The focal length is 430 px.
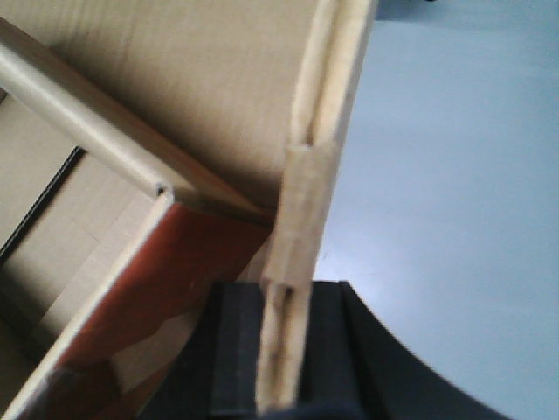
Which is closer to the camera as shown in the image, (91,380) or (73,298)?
(91,380)

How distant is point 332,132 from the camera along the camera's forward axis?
0.267 ft

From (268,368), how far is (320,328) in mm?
15

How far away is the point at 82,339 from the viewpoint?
0.426ft

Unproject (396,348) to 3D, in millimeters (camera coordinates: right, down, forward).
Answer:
(21, 27, 77)

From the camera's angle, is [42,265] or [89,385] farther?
[42,265]

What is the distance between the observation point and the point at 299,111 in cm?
8.4

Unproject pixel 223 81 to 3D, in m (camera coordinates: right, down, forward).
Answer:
(-0.035, -0.071, 0.268)

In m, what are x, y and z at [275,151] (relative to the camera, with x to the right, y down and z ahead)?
(-0.002, -0.026, 0.249)

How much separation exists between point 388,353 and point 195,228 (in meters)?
0.081

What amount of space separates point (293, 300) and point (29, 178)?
27.1 centimetres

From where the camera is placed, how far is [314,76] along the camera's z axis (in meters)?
0.086

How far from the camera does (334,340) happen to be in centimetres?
8.3

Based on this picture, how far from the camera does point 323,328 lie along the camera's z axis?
0.279 ft

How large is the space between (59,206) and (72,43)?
0.355ft

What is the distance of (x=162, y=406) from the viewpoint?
68mm

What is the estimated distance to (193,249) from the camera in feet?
0.492

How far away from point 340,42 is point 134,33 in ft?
0.772

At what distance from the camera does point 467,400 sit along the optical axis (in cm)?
6.3

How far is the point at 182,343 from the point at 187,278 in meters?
0.078

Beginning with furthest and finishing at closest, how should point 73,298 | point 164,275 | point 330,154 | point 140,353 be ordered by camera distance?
point 73,298, point 140,353, point 164,275, point 330,154

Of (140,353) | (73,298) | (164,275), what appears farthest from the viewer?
(73,298)

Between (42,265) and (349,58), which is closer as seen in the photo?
(349,58)
